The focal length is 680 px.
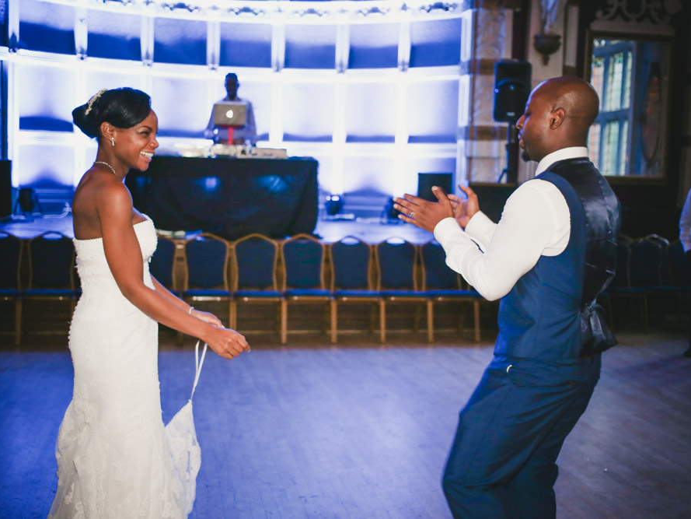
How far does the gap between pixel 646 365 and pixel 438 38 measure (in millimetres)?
6800

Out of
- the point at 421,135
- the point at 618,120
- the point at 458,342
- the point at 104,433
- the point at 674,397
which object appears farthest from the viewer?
the point at 421,135

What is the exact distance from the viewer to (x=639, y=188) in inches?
351

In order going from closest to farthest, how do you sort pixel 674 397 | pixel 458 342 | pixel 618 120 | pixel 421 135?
pixel 674 397
pixel 458 342
pixel 618 120
pixel 421 135

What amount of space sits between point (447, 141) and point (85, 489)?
9.66m

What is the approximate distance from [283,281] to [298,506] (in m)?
3.71

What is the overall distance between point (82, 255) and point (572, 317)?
4.74 ft

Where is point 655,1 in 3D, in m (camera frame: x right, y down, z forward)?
(3.96, -3.28, 8.68)

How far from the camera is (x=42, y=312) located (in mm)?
6094

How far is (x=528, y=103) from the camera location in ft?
6.62

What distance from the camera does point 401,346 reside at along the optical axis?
241 inches

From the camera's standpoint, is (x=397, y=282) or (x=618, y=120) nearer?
(x=397, y=282)

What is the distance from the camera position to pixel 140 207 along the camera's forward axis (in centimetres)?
676

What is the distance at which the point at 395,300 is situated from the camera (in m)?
6.30

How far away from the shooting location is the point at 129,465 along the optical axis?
6.48 ft

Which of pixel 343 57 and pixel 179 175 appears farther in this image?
pixel 343 57

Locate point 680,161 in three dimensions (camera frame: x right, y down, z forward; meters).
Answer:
(4.38, -1.28, 8.90)

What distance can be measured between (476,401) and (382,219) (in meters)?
8.89

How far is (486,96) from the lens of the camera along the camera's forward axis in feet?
29.3

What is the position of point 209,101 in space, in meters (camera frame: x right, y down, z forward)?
(-2.26, -2.62, 11.17)

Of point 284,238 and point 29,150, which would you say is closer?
point 284,238

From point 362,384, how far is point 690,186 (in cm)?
615

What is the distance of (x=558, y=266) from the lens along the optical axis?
6.03ft
